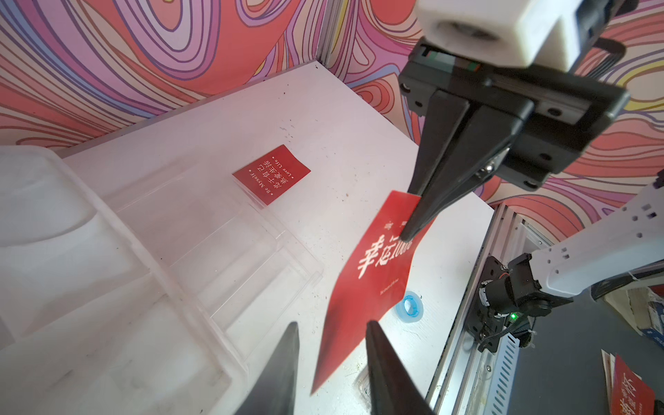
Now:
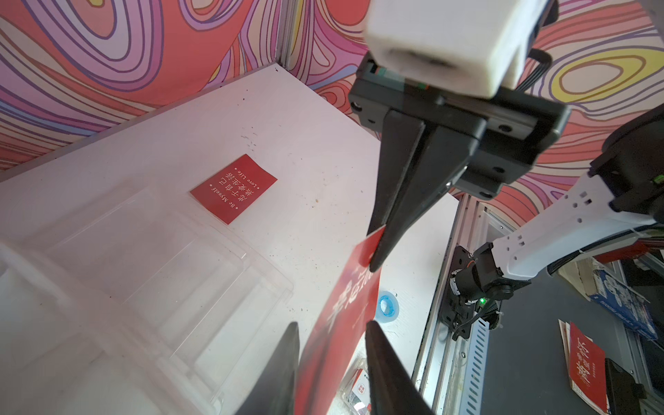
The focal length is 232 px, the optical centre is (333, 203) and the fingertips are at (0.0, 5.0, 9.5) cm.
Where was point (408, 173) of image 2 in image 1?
[448, 150]
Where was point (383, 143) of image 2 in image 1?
[427, 121]
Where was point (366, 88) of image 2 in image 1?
[416, 70]
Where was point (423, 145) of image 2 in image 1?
[465, 123]
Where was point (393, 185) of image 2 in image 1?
[432, 160]
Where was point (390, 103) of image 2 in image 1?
[438, 84]
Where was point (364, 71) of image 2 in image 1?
[416, 54]
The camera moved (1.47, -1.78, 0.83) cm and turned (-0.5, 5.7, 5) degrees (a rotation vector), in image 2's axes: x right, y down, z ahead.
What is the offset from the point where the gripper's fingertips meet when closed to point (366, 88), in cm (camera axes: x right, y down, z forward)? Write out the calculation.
Same point in image 1: (416, 70)
Lens distortion: small
Without the rotation = (416, 70) rotated by (0.5, -5.7, -5) degrees = (380, 65)
Shift in y = 65 − 88 = -23 px
Pixels from centre = 65 − 203 = -138 px
Depth = (focal length × move down − pixels from centre × move ahead) / shift = (232 × (-1.78) − (-138) × 0.83) / (-23) = (-412.96 − (-114.54)) / (-23) = -298.42 / (-23) = 13.0 cm
Right of the camera ≈ 1.8 cm
Down from the camera ≈ -6.0 cm
From the fingertips = (right, down, depth) − fingertips = (1.8, -6.0, 13.0) − (0.0, 5.0, 9.5) = (1.8, -11.0, 3.5) cm
If I closed now, would that point be between the fingertips? no
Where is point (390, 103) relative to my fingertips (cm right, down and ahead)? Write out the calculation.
Same point in image 1: (438, 84)
Lens distortion: small
Without the rotation = (438, 84) rotated by (0.5, -5.7, -5) degrees = (401, 78)
Shift in y = 78 − 103 = -25 px
Pixels from centre = 78 − 203 = -125 px
Depth = (focal length × move down − pixels from centre × move ahead) / shift = (232 × (-1.78) − (-125) × 0.83) / (-25) = (-412.96 − (-103.75)) / (-25) = -309.21 / (-25) = 12.4 cm
Right of the camera ≈ 3.1 cm
Down from the camera ≈ -5.0 cm
From the fingertips = (right, down, depth) − fingertips = (3.1, -5.0, 12.4) − (0.0, 5.0, 9.5) = (3.1, -10.0, 2.9) cm
If I closed now, would that point be between the fingertips? no
